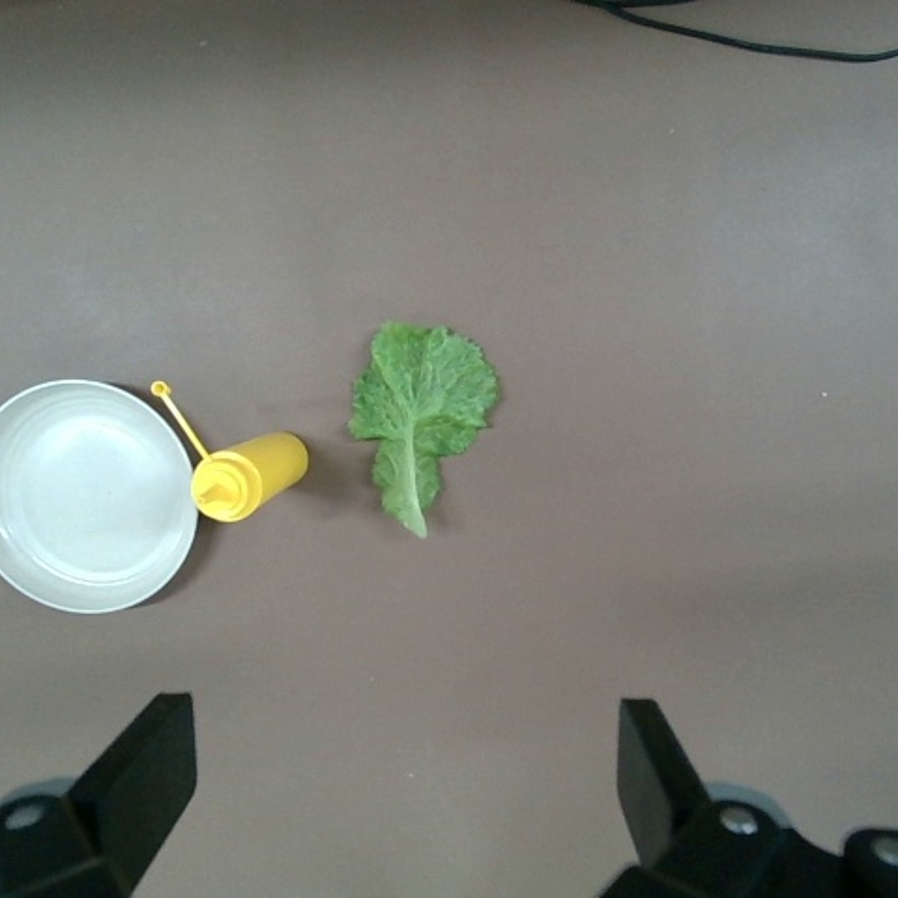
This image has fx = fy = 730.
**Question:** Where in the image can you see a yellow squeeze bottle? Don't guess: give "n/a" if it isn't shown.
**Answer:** (251, 477)

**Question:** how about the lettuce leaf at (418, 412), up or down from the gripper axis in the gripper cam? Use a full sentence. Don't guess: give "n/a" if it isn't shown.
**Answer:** To aim directly at the lettuce leaf at (418, 412), the end effector must shift, in its own camera frame, up.

